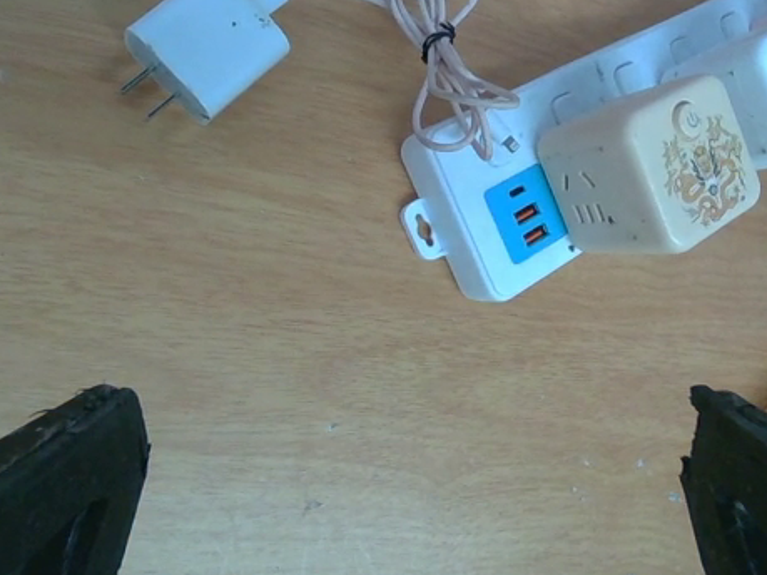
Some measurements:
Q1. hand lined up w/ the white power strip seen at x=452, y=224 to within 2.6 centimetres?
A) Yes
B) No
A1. B) No

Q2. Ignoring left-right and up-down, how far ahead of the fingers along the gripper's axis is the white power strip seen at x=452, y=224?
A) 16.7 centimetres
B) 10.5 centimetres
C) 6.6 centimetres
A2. A) 16.7 centimetres

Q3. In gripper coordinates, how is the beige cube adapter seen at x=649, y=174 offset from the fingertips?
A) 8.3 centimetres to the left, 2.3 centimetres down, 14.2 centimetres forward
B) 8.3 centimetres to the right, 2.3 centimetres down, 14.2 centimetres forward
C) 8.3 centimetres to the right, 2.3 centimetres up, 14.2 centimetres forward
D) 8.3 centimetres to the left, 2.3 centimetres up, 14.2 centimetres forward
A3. B) 8.3 centimetres to the right, 2.3 centimetres down, 14.2 centimetres forward

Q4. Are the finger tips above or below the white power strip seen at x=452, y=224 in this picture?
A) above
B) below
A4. B) below

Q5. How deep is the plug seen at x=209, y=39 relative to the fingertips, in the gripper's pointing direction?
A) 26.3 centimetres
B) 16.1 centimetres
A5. B) 16.1 centimetres

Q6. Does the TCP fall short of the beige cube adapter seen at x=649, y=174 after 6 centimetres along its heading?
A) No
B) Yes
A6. B) Yes

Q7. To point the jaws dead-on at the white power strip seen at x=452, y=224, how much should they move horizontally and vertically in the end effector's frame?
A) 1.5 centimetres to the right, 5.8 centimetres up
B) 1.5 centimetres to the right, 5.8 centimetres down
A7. B) 1.5 centimetres to the right, 5.8 centimetres down

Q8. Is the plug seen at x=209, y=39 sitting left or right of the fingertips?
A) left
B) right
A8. A) left

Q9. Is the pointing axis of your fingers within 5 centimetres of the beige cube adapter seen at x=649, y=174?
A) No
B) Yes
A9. A) No

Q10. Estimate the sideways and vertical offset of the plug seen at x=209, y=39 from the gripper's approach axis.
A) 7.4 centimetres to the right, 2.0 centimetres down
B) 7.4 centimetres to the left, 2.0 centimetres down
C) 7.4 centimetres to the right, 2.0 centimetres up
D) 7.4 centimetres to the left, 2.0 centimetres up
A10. D) 7.4 centimetres to the left, 2.0 centimetres up

